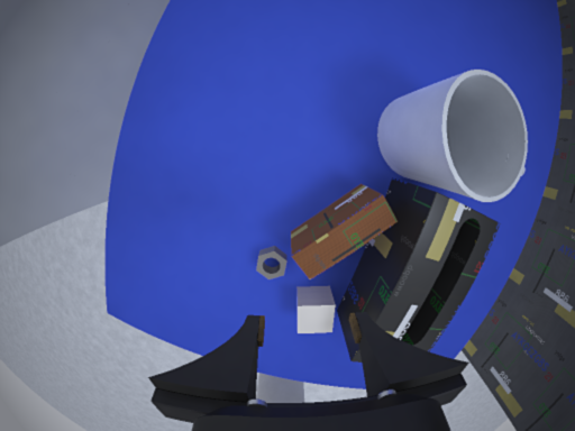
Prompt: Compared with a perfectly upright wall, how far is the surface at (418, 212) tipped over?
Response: roughly 0 deg

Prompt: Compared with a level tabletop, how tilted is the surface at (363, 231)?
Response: roughly 0 deg

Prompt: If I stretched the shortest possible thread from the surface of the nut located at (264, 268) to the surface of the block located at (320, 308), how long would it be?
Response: roughly 2.4 cm

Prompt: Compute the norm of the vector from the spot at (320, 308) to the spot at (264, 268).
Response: roughly 6.2 cm

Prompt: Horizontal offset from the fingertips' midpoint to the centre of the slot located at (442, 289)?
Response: roughly 11.3 cm

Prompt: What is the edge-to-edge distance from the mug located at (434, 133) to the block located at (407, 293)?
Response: roughly 0.5 cm

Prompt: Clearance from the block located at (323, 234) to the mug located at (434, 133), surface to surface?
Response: roughly 3.1 cm

